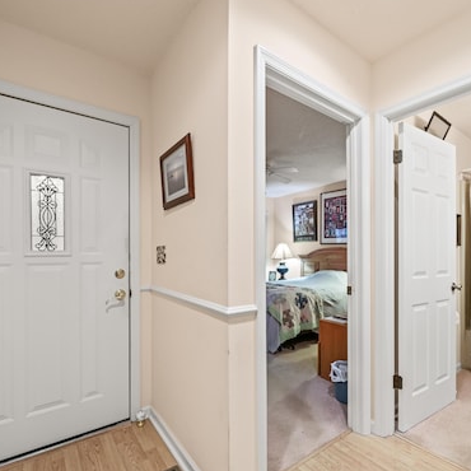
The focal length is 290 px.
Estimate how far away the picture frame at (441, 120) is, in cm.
232.4
